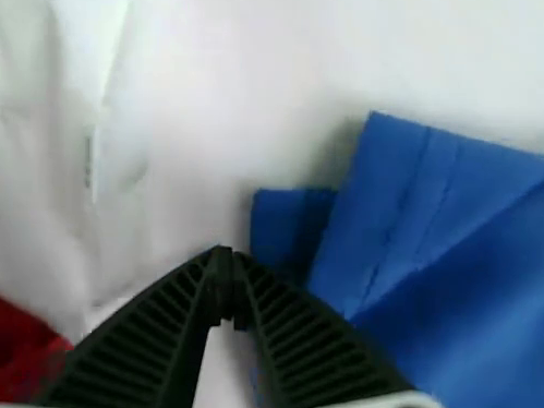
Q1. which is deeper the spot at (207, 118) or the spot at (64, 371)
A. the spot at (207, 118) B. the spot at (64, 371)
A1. A

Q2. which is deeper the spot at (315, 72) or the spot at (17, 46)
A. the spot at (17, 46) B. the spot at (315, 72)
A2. B

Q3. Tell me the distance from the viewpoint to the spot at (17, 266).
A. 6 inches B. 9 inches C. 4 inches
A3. C

